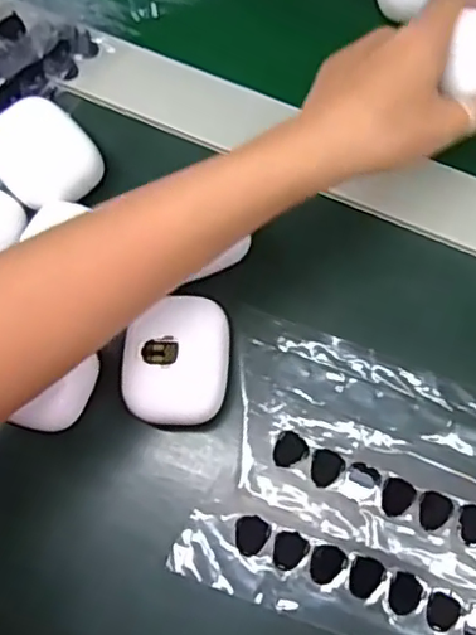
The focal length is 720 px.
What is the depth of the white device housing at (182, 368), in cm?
33.3
